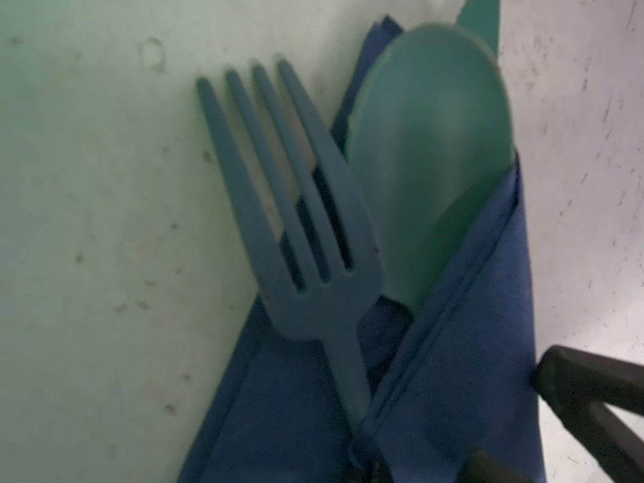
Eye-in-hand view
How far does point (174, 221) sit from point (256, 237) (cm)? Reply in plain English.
Measured in 3D, the distance from point (256, 237) to point (174, 221) is 1.6 cm.
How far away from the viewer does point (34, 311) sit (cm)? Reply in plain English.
From the lens, point (34, 311) is about 6.6 cm away.
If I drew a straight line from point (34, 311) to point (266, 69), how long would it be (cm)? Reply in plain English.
Measured point to point, point (34, 311) and point (266, 69) are 5.4 cm apart.
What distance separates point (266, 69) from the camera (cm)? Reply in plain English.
The camera is separated from point (266, 69) by 7.4 cm.
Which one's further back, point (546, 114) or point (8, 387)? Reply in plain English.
Measured from the camera, the farther of point (546, 114) and point (8, 387) is point (546, 114).
